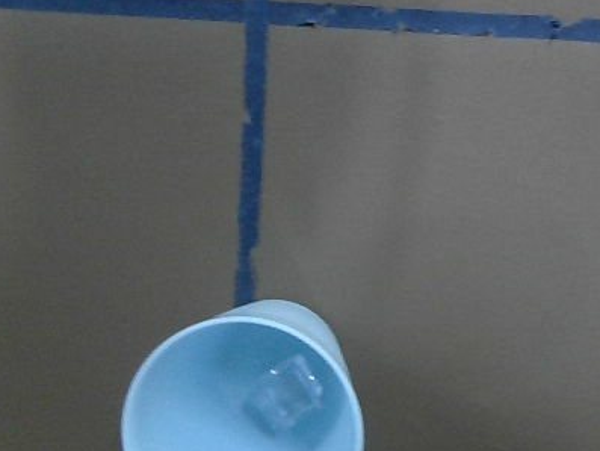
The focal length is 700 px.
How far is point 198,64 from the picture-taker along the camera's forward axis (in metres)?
0.291

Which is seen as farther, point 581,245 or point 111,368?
point 111,368

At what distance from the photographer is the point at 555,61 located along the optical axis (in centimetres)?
27.4

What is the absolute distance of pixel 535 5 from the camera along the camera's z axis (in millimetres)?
273

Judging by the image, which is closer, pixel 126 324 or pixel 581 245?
pixel 581 245

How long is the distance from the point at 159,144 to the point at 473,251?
137 mm

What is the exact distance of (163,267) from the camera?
29.9 cm

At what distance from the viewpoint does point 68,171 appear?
0.986 feet

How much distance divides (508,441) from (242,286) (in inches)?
5.07

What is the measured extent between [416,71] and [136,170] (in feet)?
0.401

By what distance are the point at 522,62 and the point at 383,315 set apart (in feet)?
0.388

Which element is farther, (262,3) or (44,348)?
(44,348)

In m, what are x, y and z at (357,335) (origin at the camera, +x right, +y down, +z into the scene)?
(0.024, 0.046, 0.292)

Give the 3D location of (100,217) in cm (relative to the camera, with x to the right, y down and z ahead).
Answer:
(-8.2, -0.4, 30.0)

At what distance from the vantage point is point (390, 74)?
28.2 cm

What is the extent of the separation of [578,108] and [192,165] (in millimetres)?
160

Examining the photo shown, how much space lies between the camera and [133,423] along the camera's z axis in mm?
217

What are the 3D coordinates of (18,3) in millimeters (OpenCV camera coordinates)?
(-114, -91, 298)

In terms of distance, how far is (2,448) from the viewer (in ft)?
1.026

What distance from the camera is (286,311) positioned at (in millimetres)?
267

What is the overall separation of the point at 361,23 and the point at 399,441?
0.174 m
